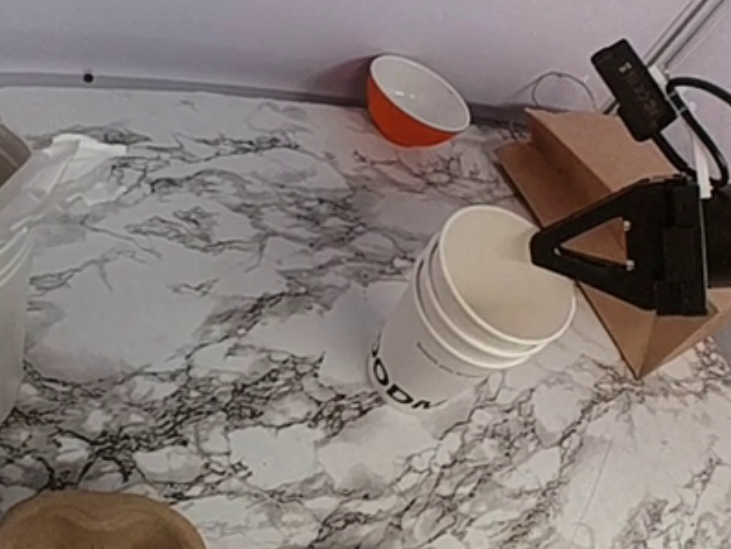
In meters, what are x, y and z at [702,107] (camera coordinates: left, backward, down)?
(-0.502, -0.813, -0.246)

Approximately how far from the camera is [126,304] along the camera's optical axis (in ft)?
1.235

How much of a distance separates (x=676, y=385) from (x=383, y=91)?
0.452 meters

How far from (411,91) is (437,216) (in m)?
0.158

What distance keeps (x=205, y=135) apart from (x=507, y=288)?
0.290 metres

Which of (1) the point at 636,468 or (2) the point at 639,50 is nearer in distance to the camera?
(1) the point at 636,468

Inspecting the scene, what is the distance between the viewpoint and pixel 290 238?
0.484m

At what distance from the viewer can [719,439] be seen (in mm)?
623

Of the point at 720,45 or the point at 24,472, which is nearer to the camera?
the point at 24,472

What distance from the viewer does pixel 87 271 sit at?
0.376 metres

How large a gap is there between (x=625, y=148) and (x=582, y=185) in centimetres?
12.3

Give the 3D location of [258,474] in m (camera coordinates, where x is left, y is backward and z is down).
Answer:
(0.062, -0.352, 0.118)

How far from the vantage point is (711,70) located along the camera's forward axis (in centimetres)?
79.3

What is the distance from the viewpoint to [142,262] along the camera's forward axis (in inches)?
15.82

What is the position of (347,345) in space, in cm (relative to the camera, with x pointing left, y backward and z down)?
(1.3, -44.6, 5.1)

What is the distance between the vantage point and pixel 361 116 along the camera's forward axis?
64.5 cm

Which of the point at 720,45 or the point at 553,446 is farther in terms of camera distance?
the point at 720,45

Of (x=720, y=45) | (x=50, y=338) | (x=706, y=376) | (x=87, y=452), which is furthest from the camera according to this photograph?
(x=720, y=45)

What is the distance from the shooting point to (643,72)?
0.960 ft

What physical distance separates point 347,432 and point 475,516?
11.1cm

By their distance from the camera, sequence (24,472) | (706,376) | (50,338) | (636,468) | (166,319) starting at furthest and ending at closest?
(706,376)
(636,468)
(166,319)
(50,338)
(24,472)

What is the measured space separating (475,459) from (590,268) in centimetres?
18.1

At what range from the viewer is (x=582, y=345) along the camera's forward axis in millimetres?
589
